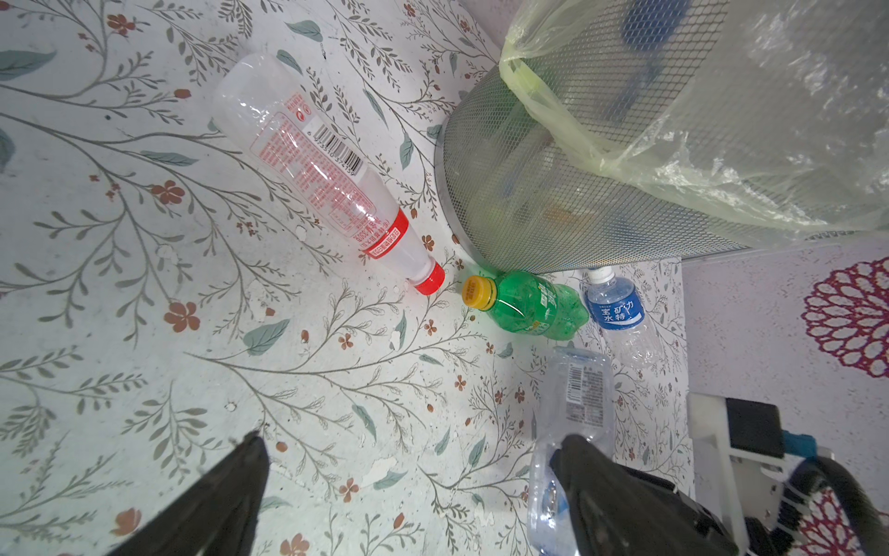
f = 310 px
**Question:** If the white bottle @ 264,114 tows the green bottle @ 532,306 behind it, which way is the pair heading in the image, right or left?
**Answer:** left

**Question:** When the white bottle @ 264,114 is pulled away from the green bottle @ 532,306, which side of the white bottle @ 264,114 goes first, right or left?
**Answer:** left

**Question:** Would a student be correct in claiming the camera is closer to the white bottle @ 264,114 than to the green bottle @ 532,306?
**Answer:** yes

